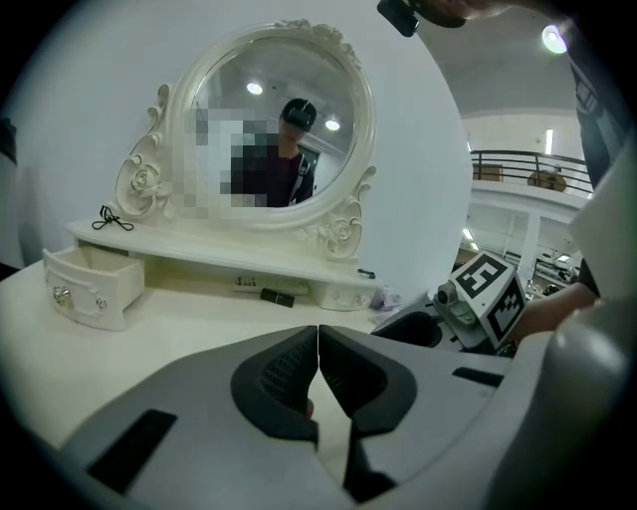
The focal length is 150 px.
**Where along the depth axis is the surface at [192, 259], counting from the camera, in inches?**
It's roughly 7.9 inches from the lens.

**Which is farther out, the surface at [226, 314] or the surface at [319, 249]?**
The surface at [319, 249] is the more distant one.

**Tell me by how much the surface at [441, 280] is farther from the camera than the surface at [326, 163]. Measure in inches.**
Depth difference is 27.0 inches.

**How far back from the lens is the surface at [300, 287], in inches?**
It's about 15.0 inches away.

**How far away does the surface at [386, 344] sit from the point where this was shot, in inches?**
I'd say 2.7 inches.

**Length of the straight line joining the surface at [386, 344] and the surface at [319, 249], in inches?**
It's about 14.5 inches.

